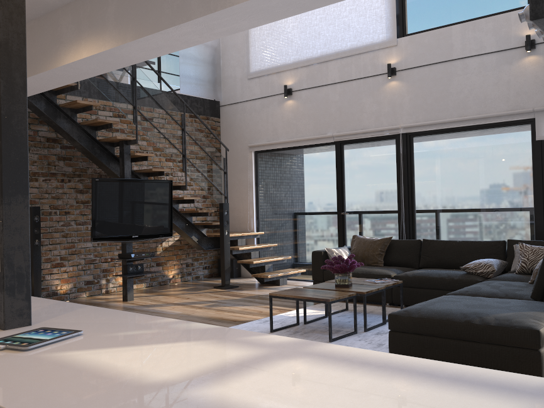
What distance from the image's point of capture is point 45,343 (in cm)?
166

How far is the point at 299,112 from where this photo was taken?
27.5ft

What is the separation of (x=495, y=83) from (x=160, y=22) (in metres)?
4.57

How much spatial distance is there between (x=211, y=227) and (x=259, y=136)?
170 cm

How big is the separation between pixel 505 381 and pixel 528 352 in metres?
2.41

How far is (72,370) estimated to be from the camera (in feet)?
4.57

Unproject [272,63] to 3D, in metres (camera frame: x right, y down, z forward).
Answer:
(0.00, -2.19, 8.68)

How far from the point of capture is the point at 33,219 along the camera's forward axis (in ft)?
21.0

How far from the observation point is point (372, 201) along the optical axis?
7.71 metres

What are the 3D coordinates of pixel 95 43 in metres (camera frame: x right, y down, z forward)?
(-1.24, -1.13, 3.89)

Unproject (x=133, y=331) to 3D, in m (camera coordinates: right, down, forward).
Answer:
(-0.46, 0.42, 1.83)

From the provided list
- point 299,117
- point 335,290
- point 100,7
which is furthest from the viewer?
point 299,117

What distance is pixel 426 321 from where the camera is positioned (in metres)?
3.76

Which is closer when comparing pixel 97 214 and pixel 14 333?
pixel 14 333

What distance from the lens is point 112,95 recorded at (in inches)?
260

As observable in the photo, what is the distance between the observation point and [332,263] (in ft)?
17.2

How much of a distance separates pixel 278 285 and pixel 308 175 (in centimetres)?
169

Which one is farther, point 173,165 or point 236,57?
point 236,57

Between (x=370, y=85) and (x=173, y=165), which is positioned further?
(x=173, y=165)

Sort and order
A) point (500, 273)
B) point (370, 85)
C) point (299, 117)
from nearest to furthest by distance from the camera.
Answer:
point (500, 273) < point (370, 85) < point (299, 117)

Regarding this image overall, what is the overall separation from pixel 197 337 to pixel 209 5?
212 centimetres

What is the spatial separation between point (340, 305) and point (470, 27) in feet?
12.1

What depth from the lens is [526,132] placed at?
6.45m
